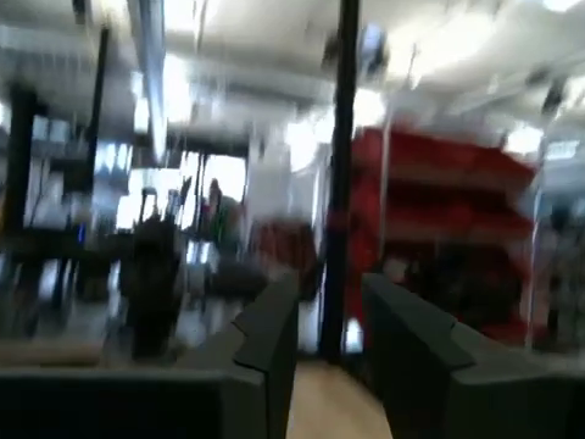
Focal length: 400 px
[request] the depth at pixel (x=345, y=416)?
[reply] around 0.55m
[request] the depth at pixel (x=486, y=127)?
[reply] around 3.76m
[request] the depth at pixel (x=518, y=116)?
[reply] around 3.77m
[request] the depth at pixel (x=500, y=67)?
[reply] around 3.26m
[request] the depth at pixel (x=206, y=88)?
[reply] around 3.64m
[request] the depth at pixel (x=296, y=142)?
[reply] around 3.80m
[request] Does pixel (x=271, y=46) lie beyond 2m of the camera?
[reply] yes
